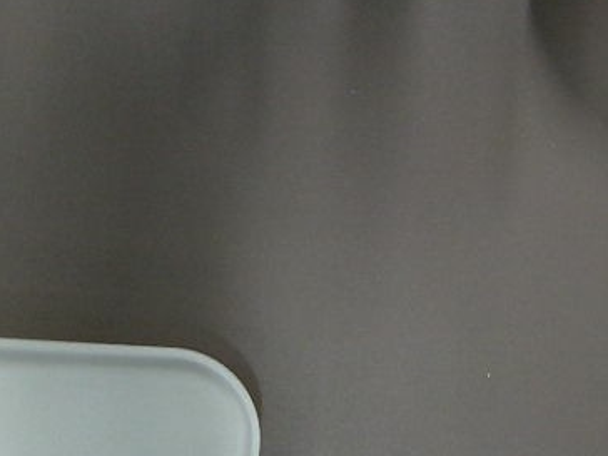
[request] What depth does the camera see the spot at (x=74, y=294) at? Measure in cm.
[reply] I'd estimate 30.8 cm.
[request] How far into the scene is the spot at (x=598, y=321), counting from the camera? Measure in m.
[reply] Maybe 0.304 m.
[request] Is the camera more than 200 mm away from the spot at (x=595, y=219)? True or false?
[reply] True
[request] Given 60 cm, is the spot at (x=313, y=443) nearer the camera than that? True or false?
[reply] True
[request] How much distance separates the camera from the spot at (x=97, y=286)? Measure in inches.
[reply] Roughly 12.1 in from the viewpoint.
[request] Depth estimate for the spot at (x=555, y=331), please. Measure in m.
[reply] 0.305 m from the camera.
